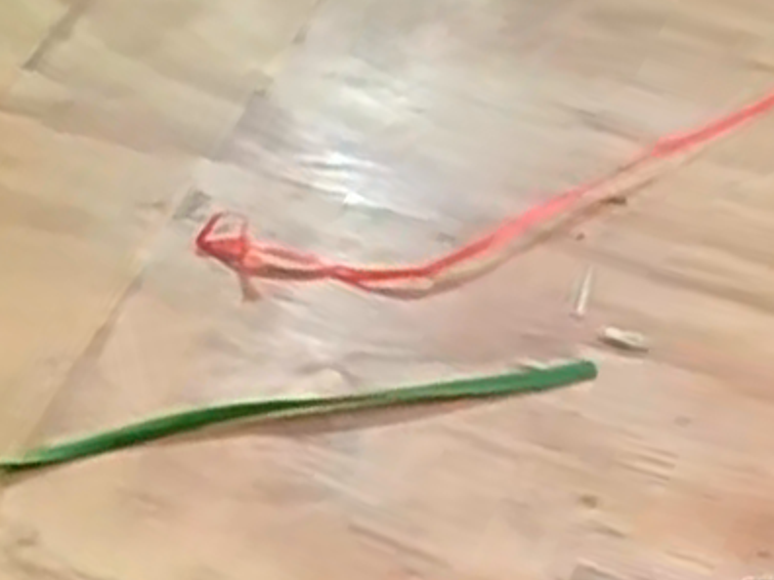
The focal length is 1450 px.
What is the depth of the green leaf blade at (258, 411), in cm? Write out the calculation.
Edges: (0, 461), (599, 369)
Physical size ≈ 23.7 cm
Size in the image = √((599 − 0)² + (461 − 369)²) = 606 px
Depth = focal length × physical size / size in the image = 1450 × 23.7 / 606 = 56.7 cm
